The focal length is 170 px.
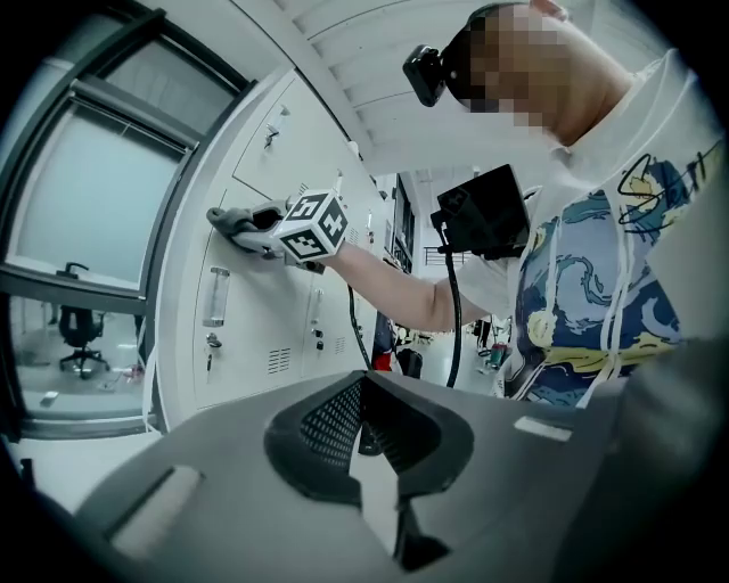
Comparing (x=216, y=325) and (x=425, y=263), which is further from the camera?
(x=425, y=263)

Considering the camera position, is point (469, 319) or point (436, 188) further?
point (436, 188)

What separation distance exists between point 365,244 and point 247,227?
0.579 m

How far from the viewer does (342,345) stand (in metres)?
0.659

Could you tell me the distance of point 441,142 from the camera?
1.268 m

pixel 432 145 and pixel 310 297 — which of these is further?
pixel 432 145

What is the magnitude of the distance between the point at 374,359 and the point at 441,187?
191.12 inches

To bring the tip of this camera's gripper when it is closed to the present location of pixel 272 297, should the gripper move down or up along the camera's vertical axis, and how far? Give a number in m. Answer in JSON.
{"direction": "up", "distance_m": 0.033}

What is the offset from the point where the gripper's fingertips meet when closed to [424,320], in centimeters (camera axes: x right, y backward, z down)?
(11.2, -22.5, 1.0)

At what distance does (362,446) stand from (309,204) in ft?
4.944

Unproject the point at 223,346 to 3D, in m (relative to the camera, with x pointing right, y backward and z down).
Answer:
(-0.270, -0.266, 0.111)

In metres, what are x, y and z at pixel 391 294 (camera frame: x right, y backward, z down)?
(0.049, -0.319, 0.010)

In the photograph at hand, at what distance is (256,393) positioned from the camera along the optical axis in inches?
12.84

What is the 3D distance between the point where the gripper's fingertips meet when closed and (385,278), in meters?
0.219

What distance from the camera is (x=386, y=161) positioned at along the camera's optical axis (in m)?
1.548

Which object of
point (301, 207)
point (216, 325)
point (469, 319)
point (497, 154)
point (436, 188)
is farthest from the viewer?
point (436, 188)

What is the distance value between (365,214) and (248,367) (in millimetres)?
734

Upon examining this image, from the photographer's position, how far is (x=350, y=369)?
2.397 feet

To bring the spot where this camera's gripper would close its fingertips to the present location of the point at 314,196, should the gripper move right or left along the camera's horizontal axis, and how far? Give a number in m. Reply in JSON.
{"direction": "left", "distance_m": 0.079}

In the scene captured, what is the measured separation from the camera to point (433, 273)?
5636 millimetres

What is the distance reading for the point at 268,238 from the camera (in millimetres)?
245

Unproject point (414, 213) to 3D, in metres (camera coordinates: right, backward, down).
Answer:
(1.613, -5.281, -2.495)

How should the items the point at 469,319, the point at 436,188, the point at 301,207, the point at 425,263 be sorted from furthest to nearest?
the point at 425,263
the point at 436,188
the point at 469,319
the point at 301,207

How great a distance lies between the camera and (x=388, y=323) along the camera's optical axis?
1.433 meters

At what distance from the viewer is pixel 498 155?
1118mm

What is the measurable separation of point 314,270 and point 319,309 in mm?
213

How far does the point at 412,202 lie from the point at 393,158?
11.922 feet
